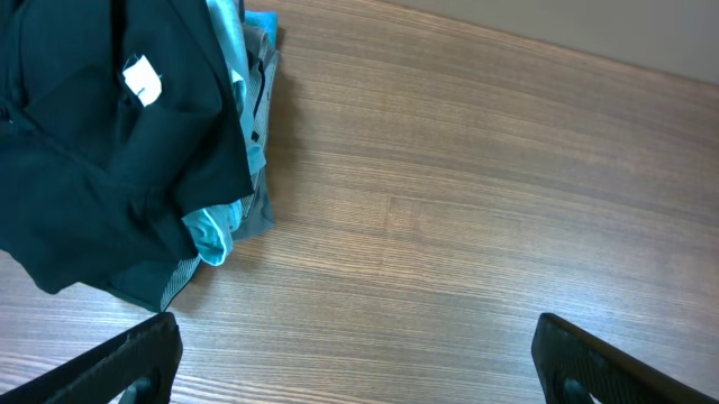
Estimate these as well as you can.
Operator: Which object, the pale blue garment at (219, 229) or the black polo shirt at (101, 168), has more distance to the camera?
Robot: the pale blue garment
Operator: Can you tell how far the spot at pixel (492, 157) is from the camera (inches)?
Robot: approximately 18.6 in
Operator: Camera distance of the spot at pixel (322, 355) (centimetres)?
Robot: approximately 38.0 cm
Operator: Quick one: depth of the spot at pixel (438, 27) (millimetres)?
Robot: approximately 512 mm
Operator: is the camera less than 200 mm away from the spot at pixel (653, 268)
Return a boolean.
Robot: false
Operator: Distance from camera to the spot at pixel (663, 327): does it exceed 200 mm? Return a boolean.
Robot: true
